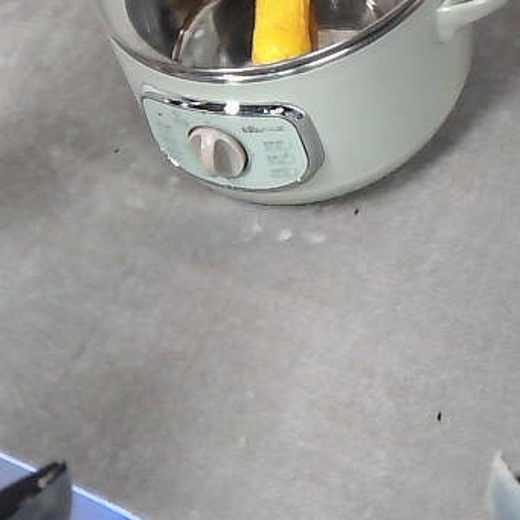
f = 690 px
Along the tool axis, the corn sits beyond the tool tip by 0.405 meters.
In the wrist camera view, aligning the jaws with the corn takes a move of 0.006 meters left and 0.111 meters up.
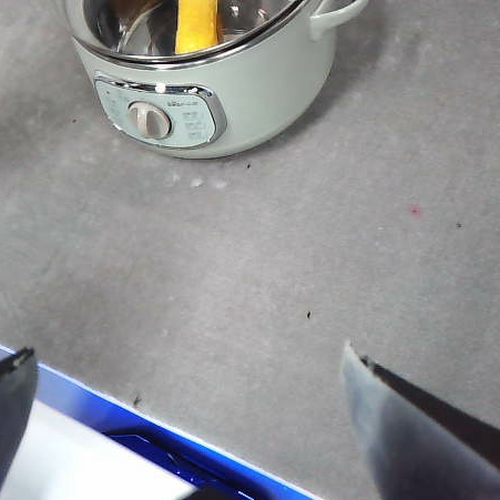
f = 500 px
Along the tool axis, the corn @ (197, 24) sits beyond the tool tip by 0.406 meters.
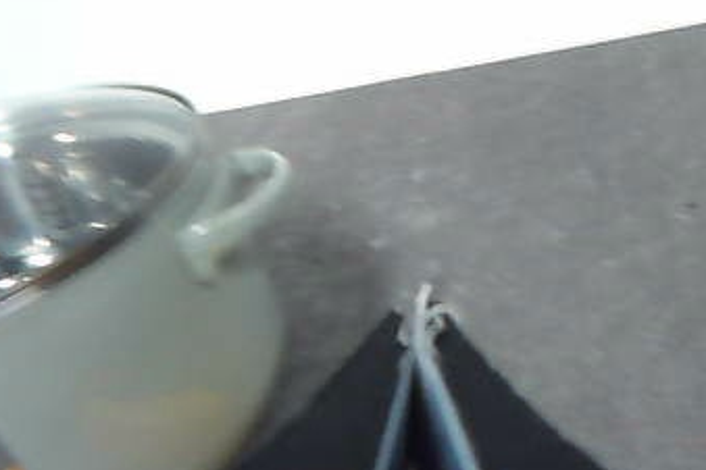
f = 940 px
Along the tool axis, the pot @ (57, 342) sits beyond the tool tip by 0.171 meters.
